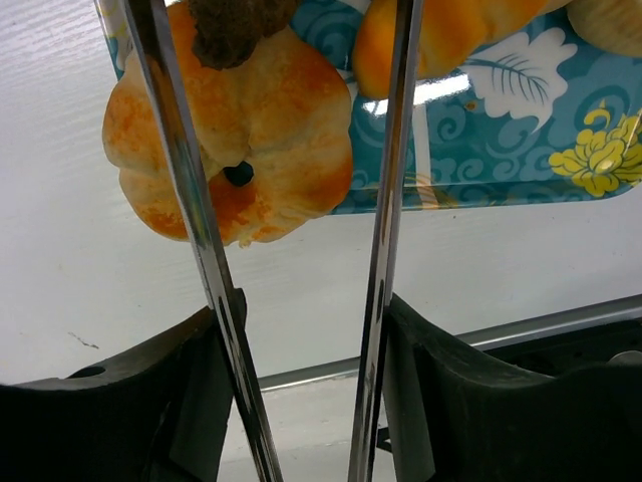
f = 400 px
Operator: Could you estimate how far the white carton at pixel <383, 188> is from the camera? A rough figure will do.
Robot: This image doesn't seem to have a white carton in it.
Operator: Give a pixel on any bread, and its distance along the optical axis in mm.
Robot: <233, 25>, 116 mm
